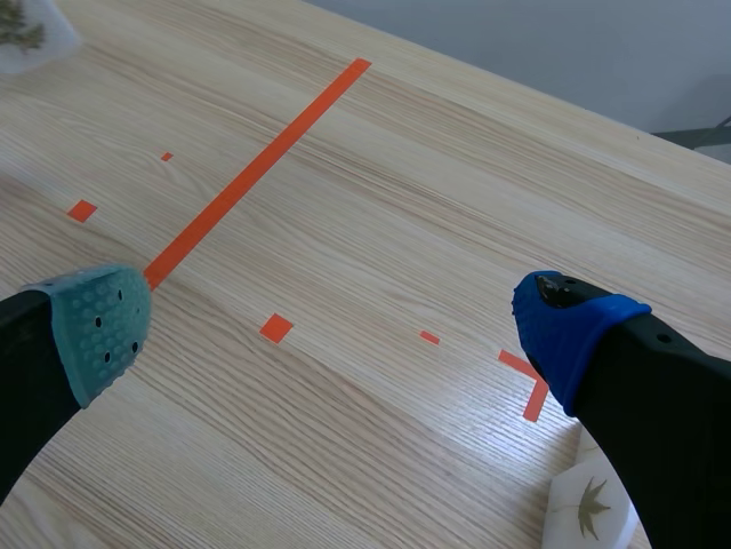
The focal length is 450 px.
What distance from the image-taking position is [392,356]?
1.126ft

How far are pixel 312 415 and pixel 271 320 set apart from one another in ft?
0.267

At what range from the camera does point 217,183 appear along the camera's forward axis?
0.418 m

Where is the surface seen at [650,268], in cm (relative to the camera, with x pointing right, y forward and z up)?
(24.8, 39.5, 0.4)

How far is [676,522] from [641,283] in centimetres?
36.9

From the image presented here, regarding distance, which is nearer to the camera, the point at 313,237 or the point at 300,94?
the point at 313,237

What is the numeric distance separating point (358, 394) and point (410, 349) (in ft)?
0.175

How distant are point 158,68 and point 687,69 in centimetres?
133.0

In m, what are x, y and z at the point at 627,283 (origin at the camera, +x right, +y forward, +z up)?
(0.222, 0.386, -0.009)

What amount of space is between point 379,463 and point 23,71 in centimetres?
55.0

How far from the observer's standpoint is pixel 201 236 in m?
0.387

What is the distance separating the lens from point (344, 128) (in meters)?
0.461

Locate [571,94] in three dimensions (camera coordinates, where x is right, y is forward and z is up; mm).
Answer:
(550, 1224, 492)

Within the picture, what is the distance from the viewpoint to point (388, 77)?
505 mm

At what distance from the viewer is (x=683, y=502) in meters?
0.069

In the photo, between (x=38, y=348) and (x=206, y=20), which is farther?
(x=206, y=20)

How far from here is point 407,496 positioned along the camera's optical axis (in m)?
0.295

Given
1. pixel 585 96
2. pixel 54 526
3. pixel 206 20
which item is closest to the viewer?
pixel 54 526

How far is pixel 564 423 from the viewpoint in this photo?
32.4cm

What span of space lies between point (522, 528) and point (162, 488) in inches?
9.34

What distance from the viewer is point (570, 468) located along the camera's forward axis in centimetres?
29.0

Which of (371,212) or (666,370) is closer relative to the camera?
(666,370)

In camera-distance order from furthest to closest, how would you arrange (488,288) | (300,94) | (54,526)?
(300,94) → (488,288) → (54,526)
